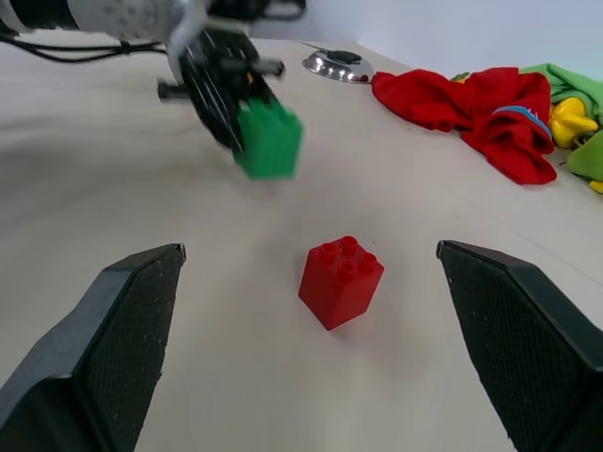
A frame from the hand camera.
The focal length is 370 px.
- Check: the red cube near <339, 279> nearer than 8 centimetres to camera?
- No
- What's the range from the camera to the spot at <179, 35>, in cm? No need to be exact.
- I'd say 27 centimetres.
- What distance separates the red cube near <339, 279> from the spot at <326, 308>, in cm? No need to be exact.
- About 2 centimetres apart.
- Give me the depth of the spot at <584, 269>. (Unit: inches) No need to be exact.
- It's roughly 12 inches from the lens.
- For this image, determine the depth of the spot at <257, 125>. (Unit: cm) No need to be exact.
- That's 23 centimetres.
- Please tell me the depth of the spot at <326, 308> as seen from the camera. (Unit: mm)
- 208 millimetres, roughly.
